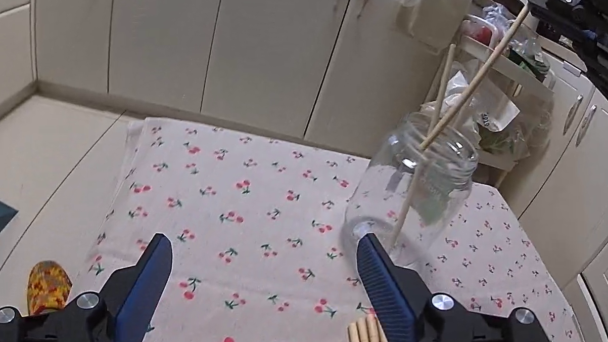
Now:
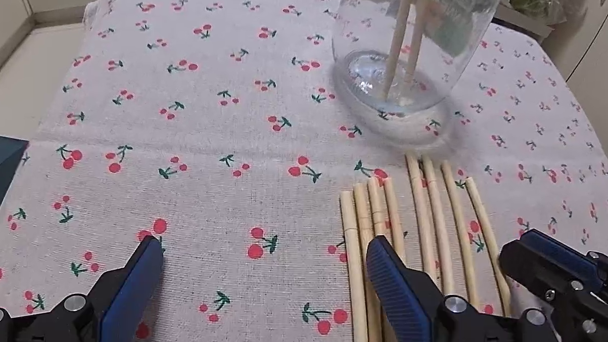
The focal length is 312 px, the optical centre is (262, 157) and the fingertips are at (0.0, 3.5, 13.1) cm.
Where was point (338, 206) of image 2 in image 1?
[347, 332]
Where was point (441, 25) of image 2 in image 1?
[424, 200]
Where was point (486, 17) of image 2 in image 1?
[460, 197]
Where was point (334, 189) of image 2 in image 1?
[344, 321]
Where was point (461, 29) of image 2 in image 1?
[439, 204]
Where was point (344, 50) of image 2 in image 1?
[350, 216]
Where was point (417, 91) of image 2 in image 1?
[399, 249]
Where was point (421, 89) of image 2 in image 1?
[402, 248]
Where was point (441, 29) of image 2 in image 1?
[423, 203]
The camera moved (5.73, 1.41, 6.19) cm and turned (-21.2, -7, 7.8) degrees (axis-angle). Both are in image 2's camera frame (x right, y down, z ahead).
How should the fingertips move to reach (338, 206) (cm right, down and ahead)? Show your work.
In image 1: (347, 332)
Lens distortion: too large to triangulate
Depth ≈ 14.2 cm
Right of the camera ≈ 3.6 cm
Down from the camera ≈ 2.3 cm
From the fingertips = (right, down, depth) - fingertips = (3.6, 2.3, 14.2) - (0.0, 3.5, 13.1) = (3.6, -1.2, 1.1) cm
Between the fingers? maybe
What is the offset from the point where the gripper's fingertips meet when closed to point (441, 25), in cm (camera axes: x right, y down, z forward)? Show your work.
In image 1: (424, 200)
Lens distortion: too large to triangulate
Depth ≈ 12.1 cm
Right of the camera ≈ 8.5 cm
Down from the camera ≈ -6.3 cm
From the fingertips = (right, down, depth) - fingertips = (8.5, -6.3, 12.1) - (0.0, 3.5, 13.1) = (8.5, -9.8, -1.0) cm
Between the fingers? no
